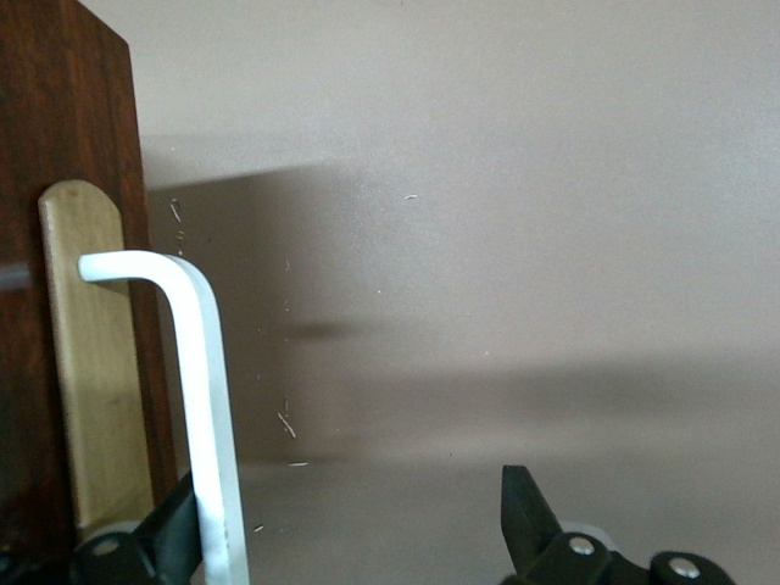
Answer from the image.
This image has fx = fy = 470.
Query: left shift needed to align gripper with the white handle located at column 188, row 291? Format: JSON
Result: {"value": true}
